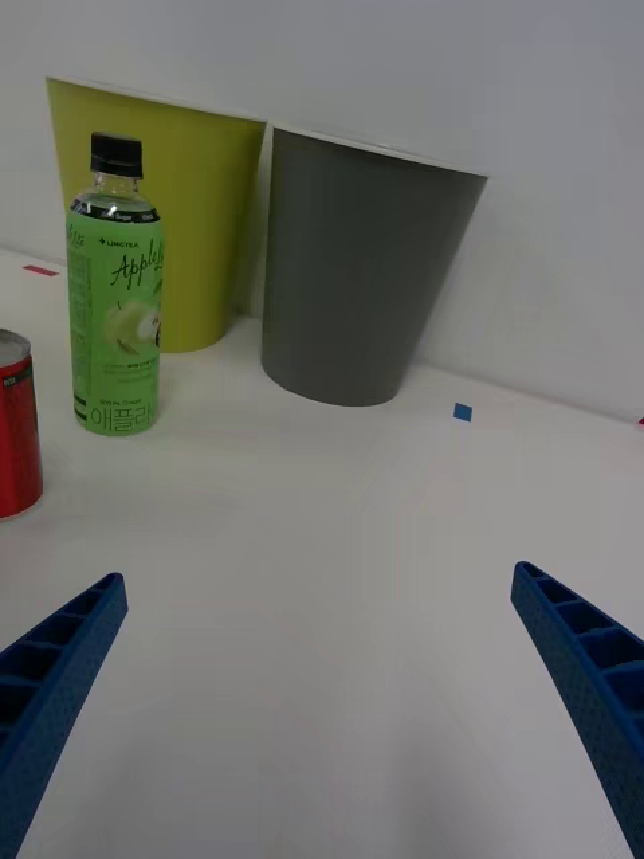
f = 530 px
Q: What's the minimum gripper opening that fits around the tall bottle at x=117, y=289?
Options: 63mm | 29mm | 43mm | 92mm
A: 63mm
Q: How long would the tall bottle at x=117, y=289 be if I held it up to a ruler?
Options: 1238mm | 683mm | 376mm | 207mm
A: 207mm
Q: Find the distance between the tall bottle at x=117, y=289 and the camera.
Options: 348mm | 209mm
A: 348mm
